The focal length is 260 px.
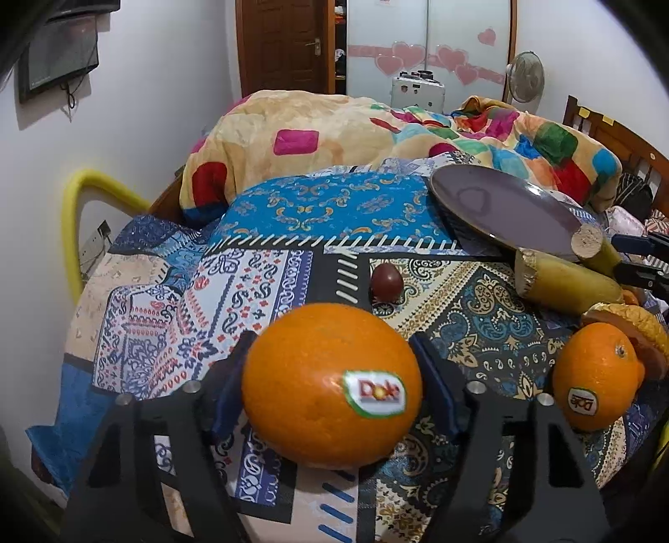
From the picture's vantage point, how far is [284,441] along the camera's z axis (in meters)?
0.062

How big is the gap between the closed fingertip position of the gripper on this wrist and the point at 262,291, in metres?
0.059

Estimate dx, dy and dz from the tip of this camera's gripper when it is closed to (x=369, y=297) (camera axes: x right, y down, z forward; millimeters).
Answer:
(21, -17, 27)

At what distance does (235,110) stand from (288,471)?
74.2 cm

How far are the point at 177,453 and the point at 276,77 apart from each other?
9.013 feet

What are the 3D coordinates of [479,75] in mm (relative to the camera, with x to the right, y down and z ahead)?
(1176, -1580, 1392)

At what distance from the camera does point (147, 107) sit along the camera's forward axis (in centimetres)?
89.7

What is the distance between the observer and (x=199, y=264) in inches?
7.76

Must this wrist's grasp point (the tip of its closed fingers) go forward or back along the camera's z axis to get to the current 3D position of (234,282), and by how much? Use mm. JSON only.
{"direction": "forward", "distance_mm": 34}

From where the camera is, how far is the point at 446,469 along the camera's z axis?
78 mm

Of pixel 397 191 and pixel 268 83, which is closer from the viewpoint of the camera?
pixel 397 191

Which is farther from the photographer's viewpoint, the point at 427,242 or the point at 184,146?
the point at 184,146

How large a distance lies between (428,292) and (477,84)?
2286 millimetres

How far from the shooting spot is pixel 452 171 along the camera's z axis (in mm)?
270

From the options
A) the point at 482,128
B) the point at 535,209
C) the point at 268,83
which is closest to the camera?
the point at 535,209

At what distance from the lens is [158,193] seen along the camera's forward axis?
1158 millimetres

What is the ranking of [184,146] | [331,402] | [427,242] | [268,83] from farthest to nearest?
[268,83], [184,146], [427,242], [331,402]

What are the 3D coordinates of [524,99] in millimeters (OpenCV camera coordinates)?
(1330, -1201, 1131)

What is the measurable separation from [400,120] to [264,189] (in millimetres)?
639

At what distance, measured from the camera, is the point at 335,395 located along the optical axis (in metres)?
0.061

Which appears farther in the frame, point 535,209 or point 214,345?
point 535,209

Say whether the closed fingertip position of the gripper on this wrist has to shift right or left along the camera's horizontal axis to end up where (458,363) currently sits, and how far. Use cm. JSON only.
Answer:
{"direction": "right", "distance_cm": 6.6}

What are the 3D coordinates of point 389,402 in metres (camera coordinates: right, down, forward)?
(0.015, 0.037, 0.063)

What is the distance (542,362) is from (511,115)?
944 mm

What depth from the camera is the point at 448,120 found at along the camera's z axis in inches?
34.00

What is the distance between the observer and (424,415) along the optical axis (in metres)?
0.102

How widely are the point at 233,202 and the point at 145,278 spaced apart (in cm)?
17.5
